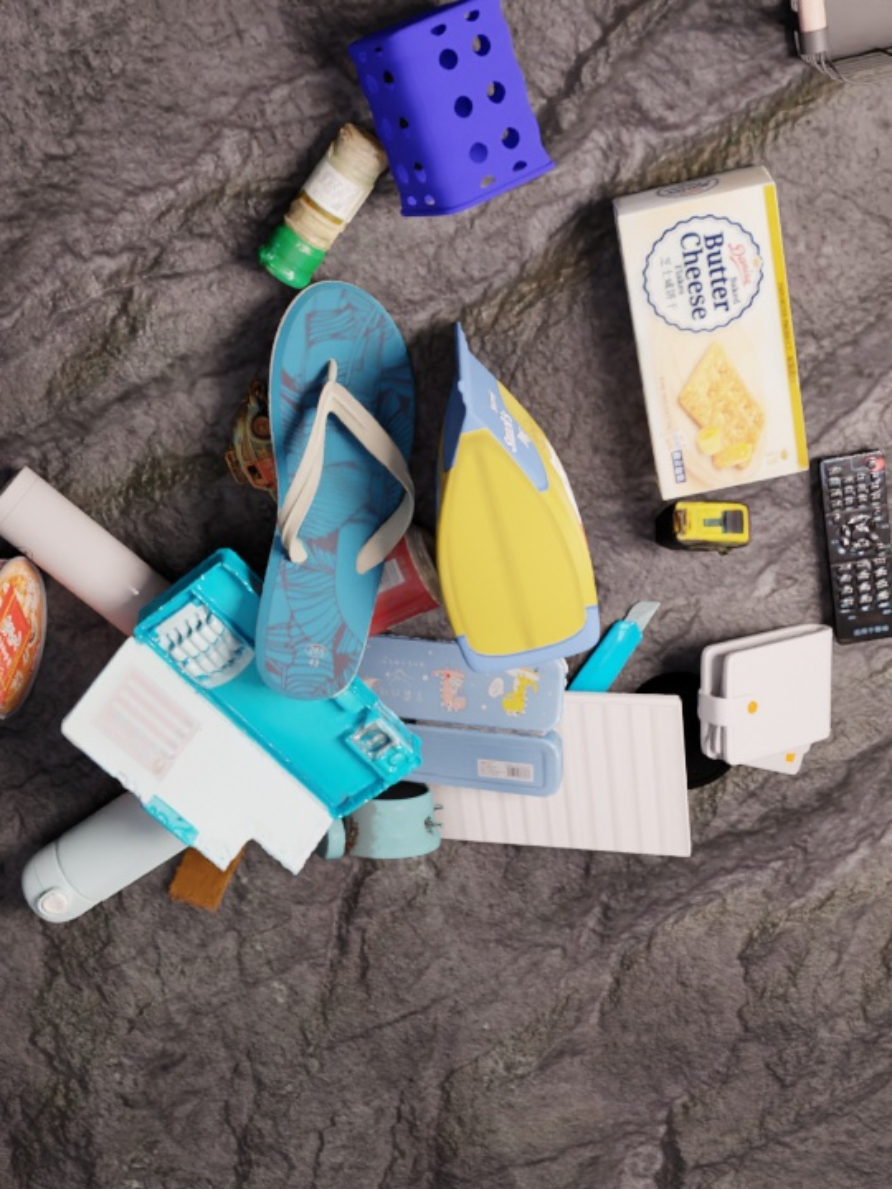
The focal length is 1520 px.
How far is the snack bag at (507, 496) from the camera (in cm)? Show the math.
Endpoints: (456, 324), (514, 667)
True size ≈ 24.0 cm
Size in the image = √((514 - 456)² + (667 - 324)²) = 348 px
Distance = focal length × true size / size in the image = 1520 × 24.0 / 348 = 104.8 cm
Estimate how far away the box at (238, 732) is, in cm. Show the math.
Endpoints: (143, 615), (345, 816)
True size ≈ 21.1 cm
Size in the image = √((345 - 143)² + (816 - 615)²) = 285 px
Distance = focal length × true size / size in the image = 1520 × 21.1 / 285 = 112.5 cm
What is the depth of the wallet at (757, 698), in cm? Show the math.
Endpoints: (783, 628), (783, 773)
True size ≈ 11.0 cm
Size in the image = 773 - 628 = 145 px
Distance = focal length × true size / size in the image = 1520 × 11.0 / 145 = 115.3 cm
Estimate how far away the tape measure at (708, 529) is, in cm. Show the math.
Endpoints: (655, 522), (750, 528)
True size ≈ 6.9 cm
Size in the image = √((750 - 655)² + (528 - 522)²) = 95 px
Distance = focal length × true size / size in the image = 1520 × 6.9 / 95 = 110.4 cm
